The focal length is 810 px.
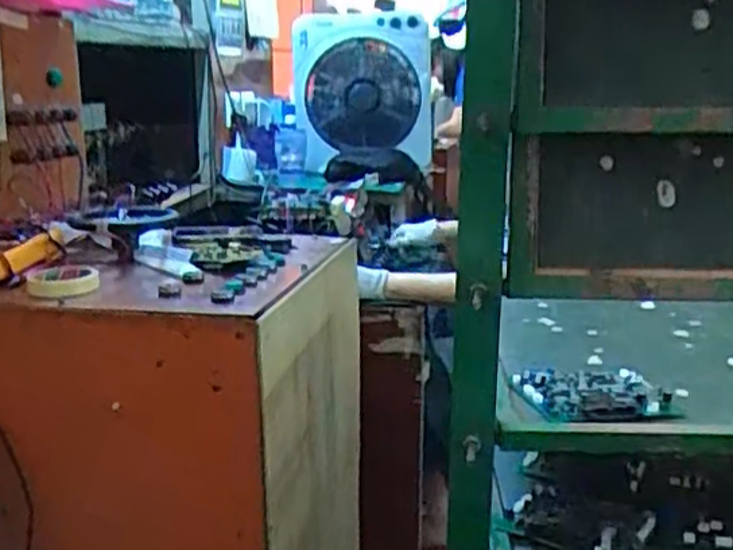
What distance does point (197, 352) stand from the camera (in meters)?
0.968

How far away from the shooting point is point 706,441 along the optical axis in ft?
2.361

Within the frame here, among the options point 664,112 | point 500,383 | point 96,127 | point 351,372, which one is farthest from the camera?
point 96,127

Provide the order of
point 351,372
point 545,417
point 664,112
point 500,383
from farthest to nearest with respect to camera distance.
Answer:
point 351,372
point 500,383
point 545,417
point 664,112

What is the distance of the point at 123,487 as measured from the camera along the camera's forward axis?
3.264ft

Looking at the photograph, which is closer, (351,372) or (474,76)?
(474,76)

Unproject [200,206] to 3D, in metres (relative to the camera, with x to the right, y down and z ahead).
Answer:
(-0.421, -0.172, 2.056)

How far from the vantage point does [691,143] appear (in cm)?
67.8

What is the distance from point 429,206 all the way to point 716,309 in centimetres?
102.8

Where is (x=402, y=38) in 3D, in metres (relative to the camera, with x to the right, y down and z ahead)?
(0.104, -0.688, 2.368)

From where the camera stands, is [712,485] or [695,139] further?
[712,485]

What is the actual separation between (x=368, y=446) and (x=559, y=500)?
813 mm

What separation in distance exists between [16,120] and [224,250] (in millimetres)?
415

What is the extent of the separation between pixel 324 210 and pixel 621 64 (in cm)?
91.1

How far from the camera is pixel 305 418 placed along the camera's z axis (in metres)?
1.166

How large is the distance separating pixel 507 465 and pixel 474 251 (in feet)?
1.012

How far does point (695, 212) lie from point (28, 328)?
799 mm

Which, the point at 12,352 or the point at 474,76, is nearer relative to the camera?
the point at 474,76

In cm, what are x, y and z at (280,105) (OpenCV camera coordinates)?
(-25.9, -51.1, 245.8)

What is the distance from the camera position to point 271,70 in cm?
256.7

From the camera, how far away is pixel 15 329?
1.040m

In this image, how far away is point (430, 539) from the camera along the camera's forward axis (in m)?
1.622

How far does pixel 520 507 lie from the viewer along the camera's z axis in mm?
855
